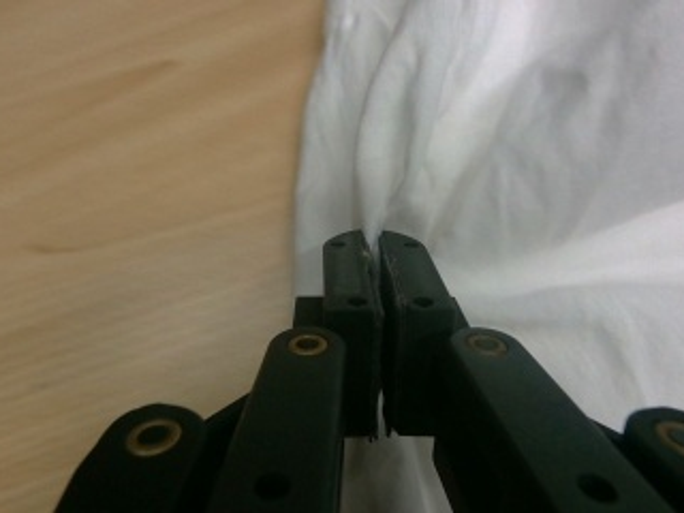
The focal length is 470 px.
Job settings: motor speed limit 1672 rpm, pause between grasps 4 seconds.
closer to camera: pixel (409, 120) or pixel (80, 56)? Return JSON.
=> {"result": "pixel (409, 120)"}
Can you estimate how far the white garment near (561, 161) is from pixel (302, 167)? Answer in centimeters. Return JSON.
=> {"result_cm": 6.6}
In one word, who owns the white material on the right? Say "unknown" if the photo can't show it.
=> Unknown
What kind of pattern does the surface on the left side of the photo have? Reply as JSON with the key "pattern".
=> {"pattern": "wood grain"}
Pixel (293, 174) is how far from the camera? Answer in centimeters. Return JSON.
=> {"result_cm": 13.5}
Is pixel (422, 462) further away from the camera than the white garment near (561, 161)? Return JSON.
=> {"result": false}
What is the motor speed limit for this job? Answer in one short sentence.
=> The motor speed limit is 1672 rpm.
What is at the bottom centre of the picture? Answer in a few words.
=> A black two-fingered gripper
